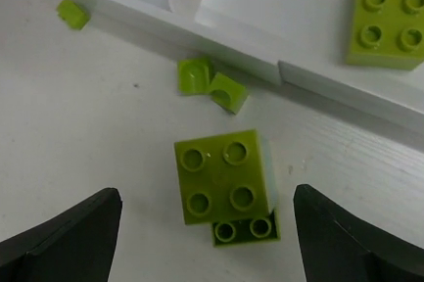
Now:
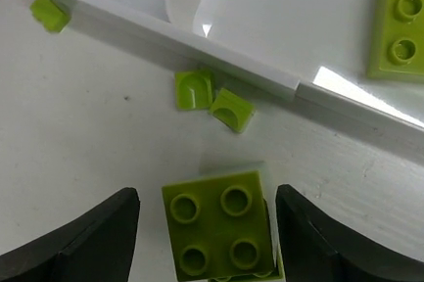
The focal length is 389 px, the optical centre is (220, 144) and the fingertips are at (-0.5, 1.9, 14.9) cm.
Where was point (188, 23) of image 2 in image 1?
[189, 15]
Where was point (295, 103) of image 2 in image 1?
[283, 87]
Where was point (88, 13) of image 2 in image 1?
[105, 12]
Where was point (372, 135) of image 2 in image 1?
[351, 115]
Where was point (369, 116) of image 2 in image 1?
[347, 94]
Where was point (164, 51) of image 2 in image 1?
[170, 44]
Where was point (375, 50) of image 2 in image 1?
[349, 38]
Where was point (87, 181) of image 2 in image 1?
[100, 160]
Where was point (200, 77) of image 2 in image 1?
[199, 65]
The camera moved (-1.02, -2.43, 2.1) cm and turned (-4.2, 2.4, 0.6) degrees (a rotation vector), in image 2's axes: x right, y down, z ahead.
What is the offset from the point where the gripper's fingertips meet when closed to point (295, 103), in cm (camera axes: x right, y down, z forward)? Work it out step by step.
Same point in image 1: (283, 87)
Lens distortion: small
Without the rotation = (283, 87) rotated by (4.2, -2.4, -0.6) degrees = (266, 57)
Shift in y = 57 - 103 = -46 px
Pixels from centre = 57 - 144 = -87 px
Depth = (focal length * move down - pixels from centre * move ahead) / shift = (389 * (-2.43) - (-87) * 2.1) / (-46) = (-945.27 - (-182.7)) / (-46) = -762.57 / (-46) = 16.6 cm
Right of the camera = (x - centre x) * depth / focal length = (295 - 220) * 16.6 / 389 = 3.2 cm
Down from the camera = (y - centre y) * depth / focal length = (103 - 144) * 16.6 / 389 = -1.7 cm
Offset = (right, down, depth) - fingertips = (3.2, -1.7, 16.6) - (-0.5, 1.9, 14.9) = (3.7, -3.6, 1.7) cm
Between the fingers? no
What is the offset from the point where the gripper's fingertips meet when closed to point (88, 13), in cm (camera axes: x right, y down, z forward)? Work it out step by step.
Same point in image 1: (105, 12)
Lens distortion: small
Without the rotation = (105, 12) rotated by (4.2, -2.4, -0.6) degrees = (82, -21)
Shift in y = -21 - 13 = -34 px
Pixels from centre = -21 - 144 = -165 px
Depth = (focal length * move down - pixels from centre * move ahead) / shift = (389 * (-2.43) - (-165) * 2.1) / (-34) = (-945.27 - (-346.5)) / (-34) = -598.77 / (-34) = 17.6 cm
Right of the camera = (x - centre x) * depth / focal length = (88 - 220) * 17.6 / 389 = -6.0 cm
Down from the camera = (y - centre y) * depth / focal length = (13 - 144) * 17.6 / 389 = -5.9 cm
Offset = (right, down, depth) - fingertips = (-6.0, -5.9, 17.6) - (-0.5, 1.9, 14.9) = (-5.5, -7.8, 2.7) cm
Between the fingers? no
